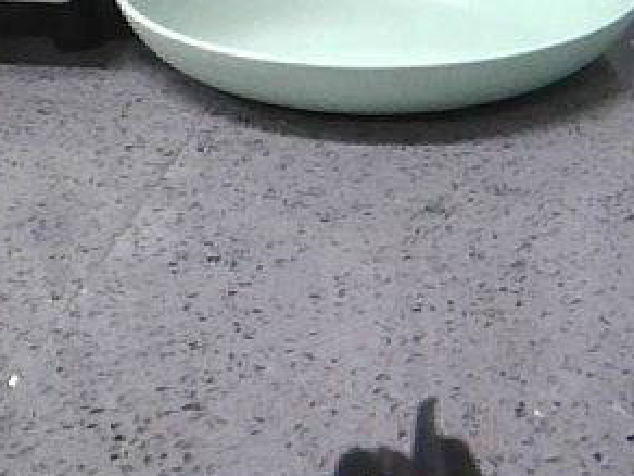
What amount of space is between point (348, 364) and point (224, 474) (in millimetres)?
42

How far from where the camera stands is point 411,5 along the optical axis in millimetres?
432

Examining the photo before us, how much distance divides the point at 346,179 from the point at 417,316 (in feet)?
0.238

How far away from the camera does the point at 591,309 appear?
0.833ft

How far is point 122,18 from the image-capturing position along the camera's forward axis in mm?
423

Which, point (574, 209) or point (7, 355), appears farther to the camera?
point (574, 209)

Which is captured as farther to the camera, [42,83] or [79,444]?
[42,83]

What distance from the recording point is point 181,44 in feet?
1.119

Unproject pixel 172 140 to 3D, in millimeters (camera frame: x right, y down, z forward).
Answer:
(-46, -31, 344)

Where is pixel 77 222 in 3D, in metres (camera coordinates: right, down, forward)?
(-0.066, -0.004, 0.302)

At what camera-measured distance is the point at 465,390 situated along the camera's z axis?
23.0 centimetres

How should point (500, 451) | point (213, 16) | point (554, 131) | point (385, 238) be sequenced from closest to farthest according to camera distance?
1. point (500, 451)
2. point (385, 238)
3. point (554, 131)
4. point (213, 16)

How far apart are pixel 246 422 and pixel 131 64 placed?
0.212 meters

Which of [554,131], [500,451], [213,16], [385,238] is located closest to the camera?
[500,451]

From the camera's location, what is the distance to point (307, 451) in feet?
0.712

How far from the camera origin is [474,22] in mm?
412

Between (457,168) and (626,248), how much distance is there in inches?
2.49

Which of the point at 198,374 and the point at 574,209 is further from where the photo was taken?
the point at 574,209

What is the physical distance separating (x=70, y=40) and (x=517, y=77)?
0.176m

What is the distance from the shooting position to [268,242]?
288 mm

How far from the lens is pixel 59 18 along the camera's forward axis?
1.314 feet

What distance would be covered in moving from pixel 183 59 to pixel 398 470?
261mm

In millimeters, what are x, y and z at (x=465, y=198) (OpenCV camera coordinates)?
(42, -11, 302)
